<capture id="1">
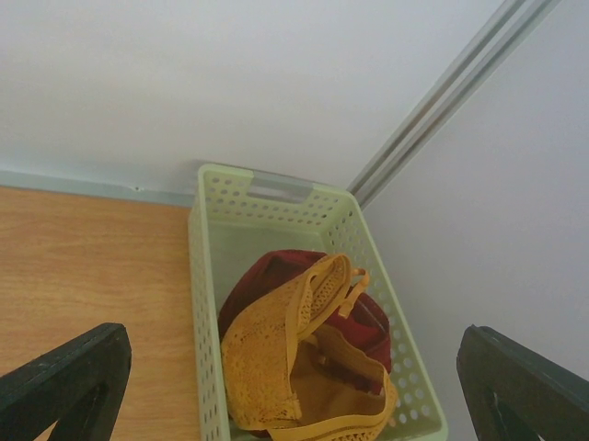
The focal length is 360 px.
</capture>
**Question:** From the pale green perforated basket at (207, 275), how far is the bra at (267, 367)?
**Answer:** around 10.3 centimeters

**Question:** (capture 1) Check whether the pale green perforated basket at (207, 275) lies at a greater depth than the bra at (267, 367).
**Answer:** yes

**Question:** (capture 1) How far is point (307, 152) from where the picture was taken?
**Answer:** around 47.3 centimeters

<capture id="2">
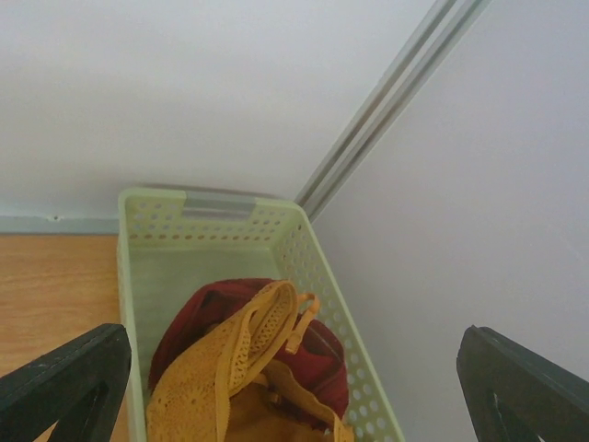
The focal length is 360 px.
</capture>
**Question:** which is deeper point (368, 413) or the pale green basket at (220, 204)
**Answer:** the pale green basket at (220, 204)

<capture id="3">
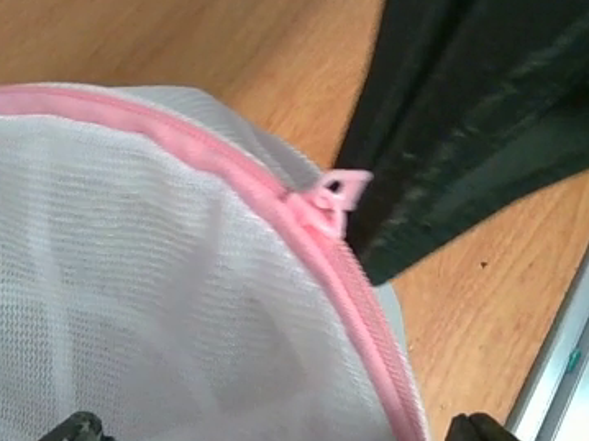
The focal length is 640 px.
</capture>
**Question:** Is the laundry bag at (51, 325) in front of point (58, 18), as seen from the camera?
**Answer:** yes

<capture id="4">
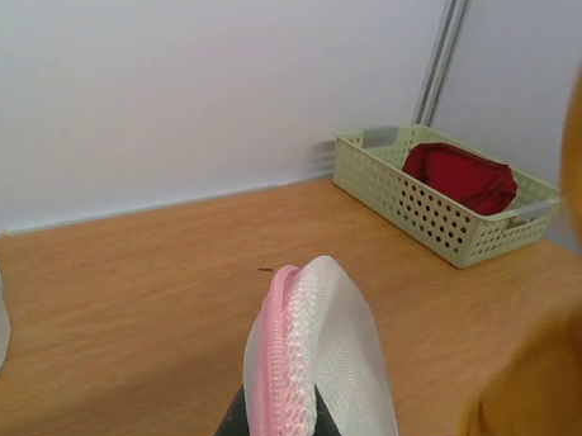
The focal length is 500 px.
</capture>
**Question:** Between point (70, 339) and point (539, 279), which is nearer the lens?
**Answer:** point (70, 339)

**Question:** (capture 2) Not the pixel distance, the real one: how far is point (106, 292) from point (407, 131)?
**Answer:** around 35.4 centimeters

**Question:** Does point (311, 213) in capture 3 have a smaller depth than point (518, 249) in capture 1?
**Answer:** yes

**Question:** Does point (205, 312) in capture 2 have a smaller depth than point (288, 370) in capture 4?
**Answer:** no

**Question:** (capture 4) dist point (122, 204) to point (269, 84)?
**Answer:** around 26.6 centimeters

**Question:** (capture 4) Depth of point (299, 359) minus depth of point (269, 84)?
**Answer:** around -62.3 centimeters

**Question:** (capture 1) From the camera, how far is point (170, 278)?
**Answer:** around 37.8 centimeters

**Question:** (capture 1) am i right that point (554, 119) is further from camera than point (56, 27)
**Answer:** yes

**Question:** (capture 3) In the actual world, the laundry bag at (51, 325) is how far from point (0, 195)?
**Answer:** around 3.0 centimeters

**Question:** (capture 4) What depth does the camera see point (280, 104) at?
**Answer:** around 74.2 centimeters

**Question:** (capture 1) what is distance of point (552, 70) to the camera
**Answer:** around 34.0 centimeters

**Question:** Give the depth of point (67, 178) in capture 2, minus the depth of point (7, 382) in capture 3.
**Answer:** 20.6 centimeters

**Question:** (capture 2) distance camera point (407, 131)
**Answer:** around 39.7 centimeters

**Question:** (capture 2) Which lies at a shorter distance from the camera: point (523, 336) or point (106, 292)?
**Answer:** point (523, 336)

